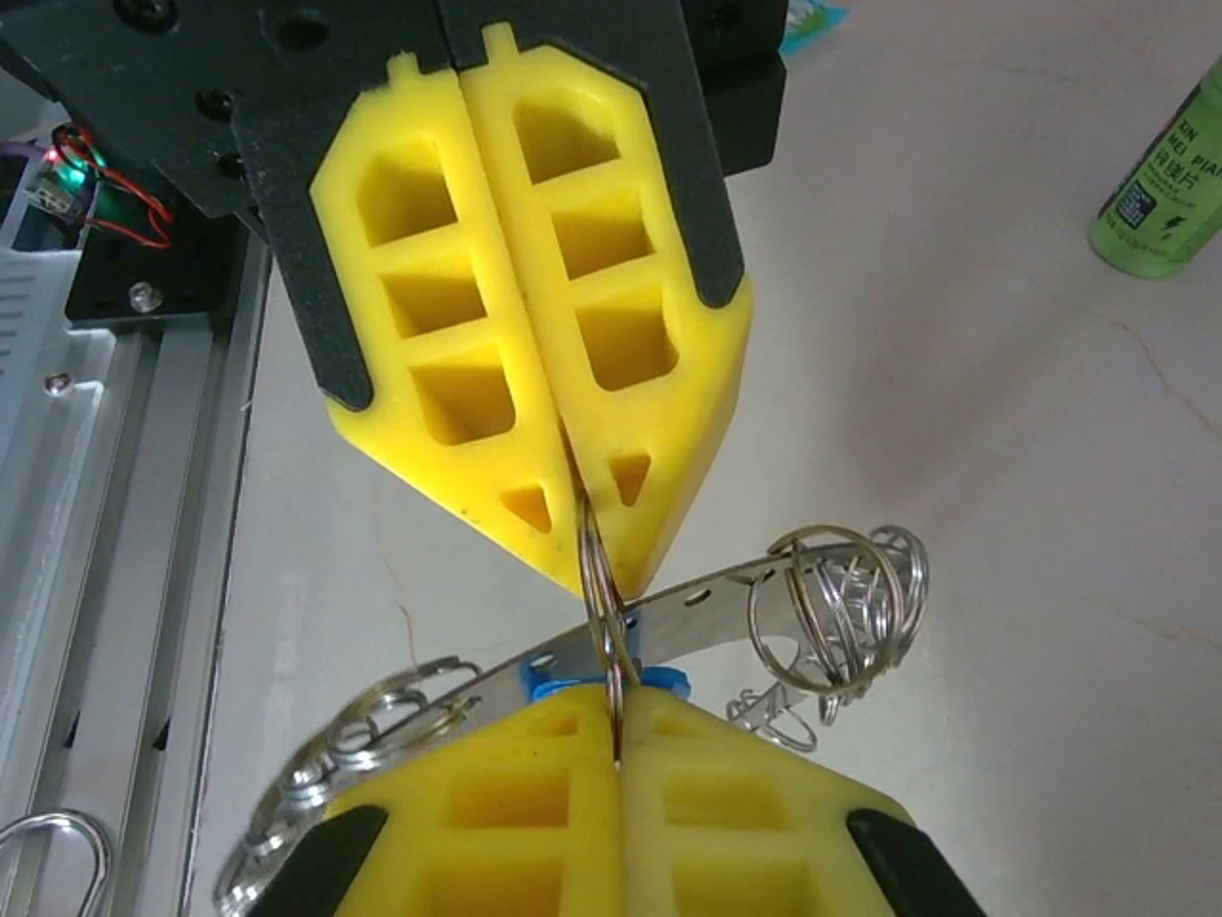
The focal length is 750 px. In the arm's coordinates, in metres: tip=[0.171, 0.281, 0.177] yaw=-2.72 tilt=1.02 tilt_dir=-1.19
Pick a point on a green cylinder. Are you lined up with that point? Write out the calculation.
Green cylinder: at (1159, 214)
Spot straight below the gripper: (578, 842)
Offset right in the image: about 0.267 m
Offset up in the image: about 0.263 m
Image right, in the arm's axes = (cos(yaw), sin(yaw)) = (cos(-2.72), sin(-2.72)) = (-0.912, -0.409)
Image up, in the arm's axes = (-sin(yaw), cos(yaw)) = (0.409, -0.912)
Move = offset right * image right + offset up * image up = 0.267 * (-0.912, -0.409) + 0.263 * (0.409, -0.912) = (-0.136, -0.349) m
Target = tip + move = (0.171, 0.281) + (-0.136, -0.349) = (0.035, -0.068) m
Length of the move = sqrt((-0.136)^2 + (-0.349)^2) = 0.375 m
Lined up (within 0.02 m)? 0.375 >= 0.02, so no
